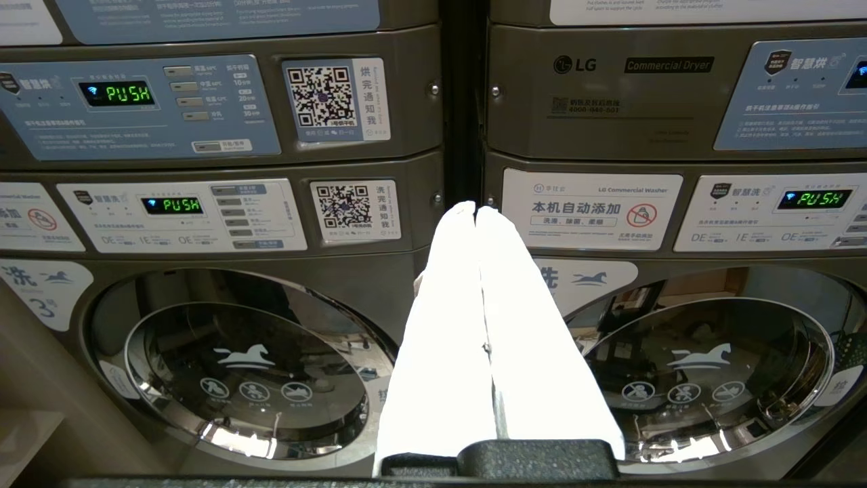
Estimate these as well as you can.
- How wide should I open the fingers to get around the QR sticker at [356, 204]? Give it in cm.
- I'd say 10.0 centimetres.
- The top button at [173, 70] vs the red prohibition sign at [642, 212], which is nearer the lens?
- Going with the top button.
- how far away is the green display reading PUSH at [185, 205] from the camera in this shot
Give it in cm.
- That's 54.8 centimetres.
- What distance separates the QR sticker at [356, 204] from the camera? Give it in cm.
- It's roughly 54.9 centimetres from the lens.
